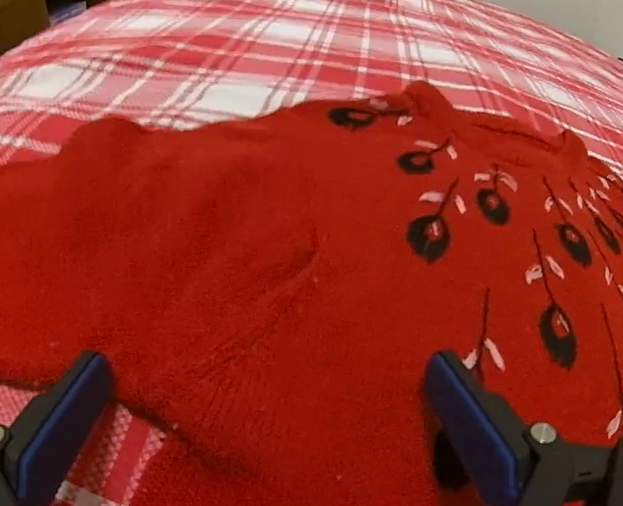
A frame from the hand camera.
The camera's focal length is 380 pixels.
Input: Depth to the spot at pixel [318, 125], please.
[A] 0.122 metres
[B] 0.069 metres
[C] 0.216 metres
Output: [C] 0.216 metres
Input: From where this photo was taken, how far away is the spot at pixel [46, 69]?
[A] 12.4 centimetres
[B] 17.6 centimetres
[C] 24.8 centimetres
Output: [C] 24.8 centimetres
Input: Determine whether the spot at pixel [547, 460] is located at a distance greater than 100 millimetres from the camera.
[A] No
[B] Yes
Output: [A] No
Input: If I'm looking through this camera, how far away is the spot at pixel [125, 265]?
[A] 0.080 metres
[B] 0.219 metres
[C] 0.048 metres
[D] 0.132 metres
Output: [D] 0.132 metres
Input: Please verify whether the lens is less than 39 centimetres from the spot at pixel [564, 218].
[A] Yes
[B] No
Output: [A] Yes
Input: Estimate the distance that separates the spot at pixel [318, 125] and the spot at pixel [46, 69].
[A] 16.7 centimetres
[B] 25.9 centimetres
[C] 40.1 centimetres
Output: [B] 25.9 centimetres
